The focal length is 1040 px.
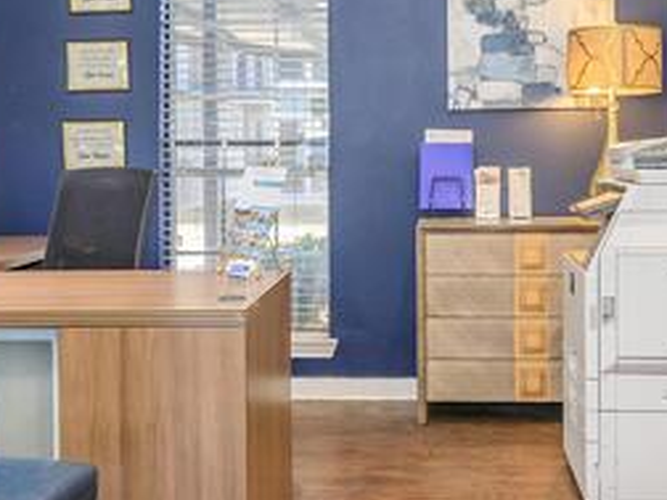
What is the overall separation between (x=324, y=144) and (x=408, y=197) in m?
0.48

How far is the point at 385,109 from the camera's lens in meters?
4.90

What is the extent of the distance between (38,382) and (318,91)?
271 centimetres

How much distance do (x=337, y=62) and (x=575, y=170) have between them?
1.23 meters

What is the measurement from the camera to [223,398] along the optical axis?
2370 millimetres

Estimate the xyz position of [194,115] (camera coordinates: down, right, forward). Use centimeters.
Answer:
(-66, -67, 500)

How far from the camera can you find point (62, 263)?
3958 millimetres

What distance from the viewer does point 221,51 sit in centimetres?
496

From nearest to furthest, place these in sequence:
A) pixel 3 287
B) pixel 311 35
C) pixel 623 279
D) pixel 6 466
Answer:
pixel 6 466
pixel 3 287
pixel 623 279
pixel 311 35

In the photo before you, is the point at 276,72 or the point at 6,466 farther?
the point at 276,72

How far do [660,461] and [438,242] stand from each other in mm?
1481

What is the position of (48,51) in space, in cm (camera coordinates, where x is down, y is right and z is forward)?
(-97, -139, 502)

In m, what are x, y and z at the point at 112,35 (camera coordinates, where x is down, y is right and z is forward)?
(-1.04, -1.07, 4.98)

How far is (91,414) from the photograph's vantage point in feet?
7.83

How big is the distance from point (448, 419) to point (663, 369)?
4.92 feet

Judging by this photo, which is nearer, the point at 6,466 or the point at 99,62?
the point at 6,466

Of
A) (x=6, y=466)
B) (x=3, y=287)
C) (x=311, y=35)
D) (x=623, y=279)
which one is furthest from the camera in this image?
(x=311, y=35)

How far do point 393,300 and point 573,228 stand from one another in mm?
975

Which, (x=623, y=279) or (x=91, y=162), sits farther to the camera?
(x=91, y=162)

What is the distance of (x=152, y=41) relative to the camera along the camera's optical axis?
496 cm

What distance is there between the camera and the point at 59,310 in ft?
7.74

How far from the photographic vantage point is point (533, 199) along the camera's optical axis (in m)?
4.90

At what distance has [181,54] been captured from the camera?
196 inches
